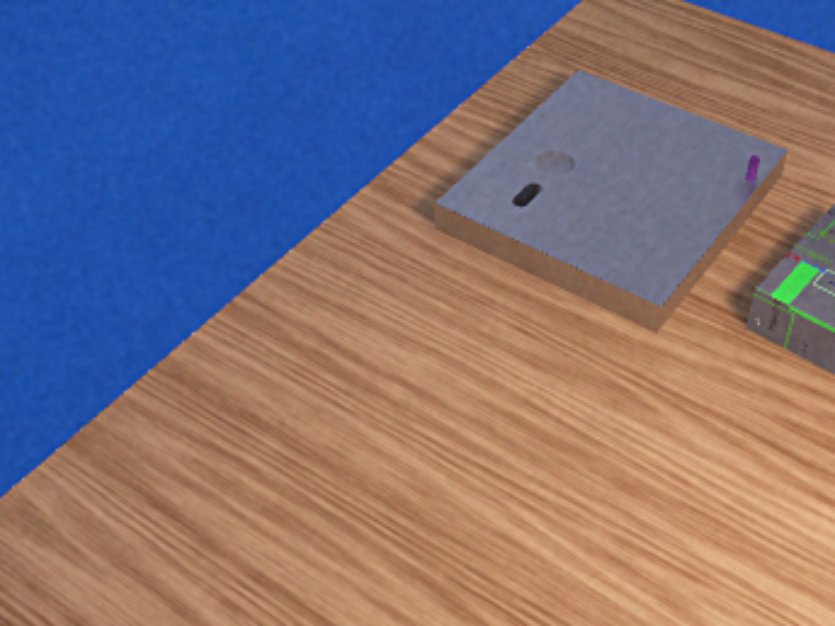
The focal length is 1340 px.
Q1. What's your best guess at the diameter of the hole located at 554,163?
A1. Approximately 1.2 in.

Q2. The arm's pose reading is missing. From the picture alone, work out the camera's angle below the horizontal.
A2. Approximately 45 degrees.

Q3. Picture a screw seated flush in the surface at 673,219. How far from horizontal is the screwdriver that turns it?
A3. Approximately 90 degrees.

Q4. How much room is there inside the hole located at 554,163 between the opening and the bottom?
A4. Approximately 0.2 in.

